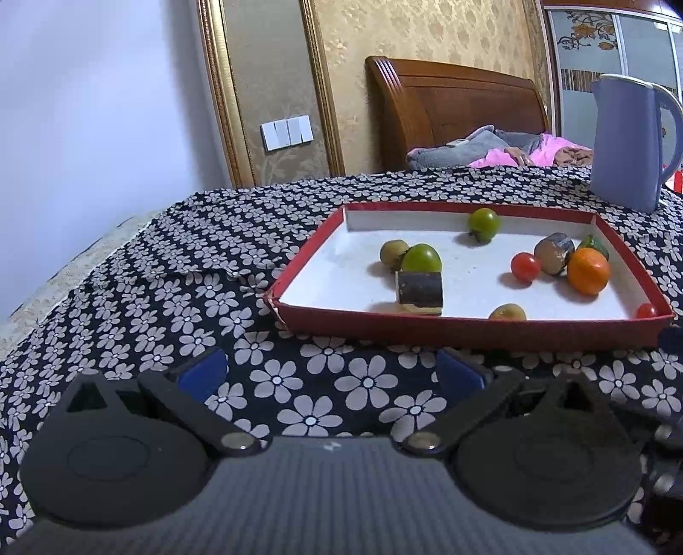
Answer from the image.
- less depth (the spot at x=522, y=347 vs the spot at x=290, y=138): the spot at x=522, y=347
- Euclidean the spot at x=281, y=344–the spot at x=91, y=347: 22.0 centimeters
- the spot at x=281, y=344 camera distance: 23.2 centimeters
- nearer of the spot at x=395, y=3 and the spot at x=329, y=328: the spot at x=329, y=328
